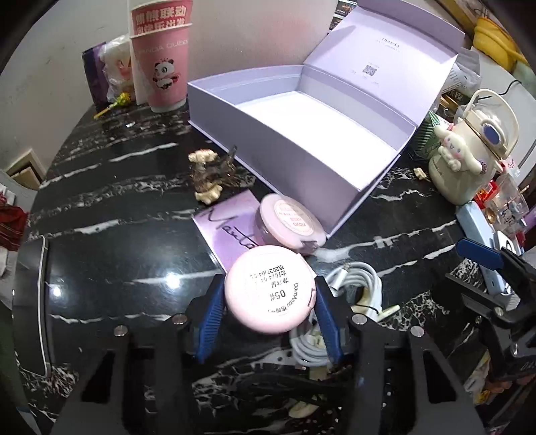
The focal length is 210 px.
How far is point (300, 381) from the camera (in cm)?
8.4
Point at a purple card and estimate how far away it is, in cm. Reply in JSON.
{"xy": [226, 225], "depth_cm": 14.3}
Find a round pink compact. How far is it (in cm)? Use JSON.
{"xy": [270, 293], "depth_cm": 9.9}
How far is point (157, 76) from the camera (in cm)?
18.9
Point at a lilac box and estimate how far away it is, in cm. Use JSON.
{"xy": [319, 128], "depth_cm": 25.2}
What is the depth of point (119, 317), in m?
0.110
